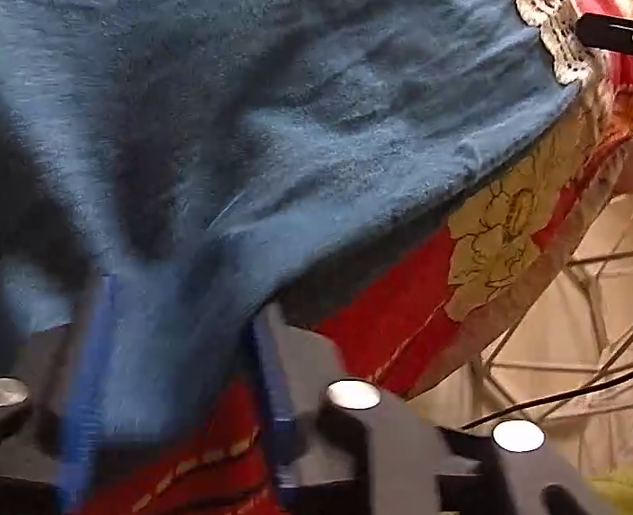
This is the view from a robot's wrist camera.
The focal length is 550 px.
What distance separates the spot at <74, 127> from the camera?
About 13.7cm.
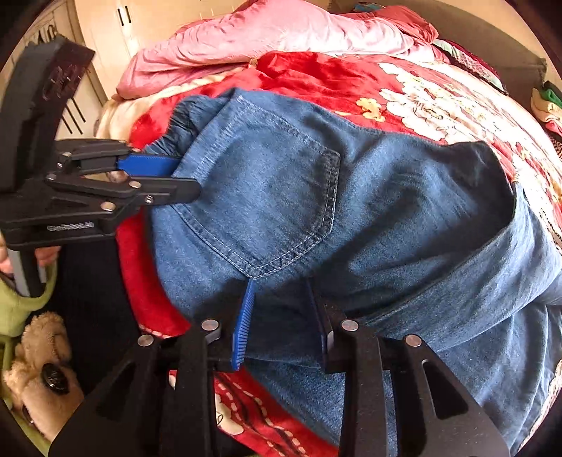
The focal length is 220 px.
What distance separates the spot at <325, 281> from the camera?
About 11.3cm.
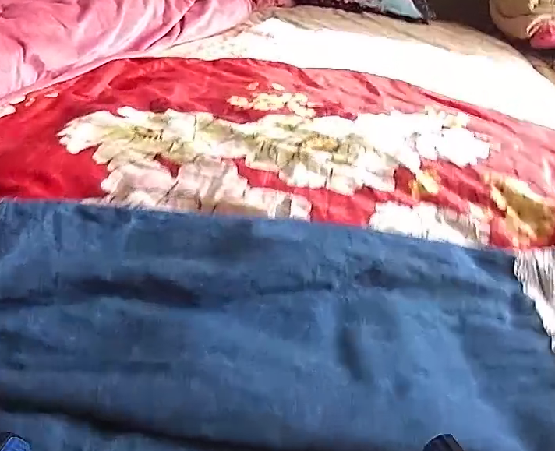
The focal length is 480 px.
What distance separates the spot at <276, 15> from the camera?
About 132.0cm.
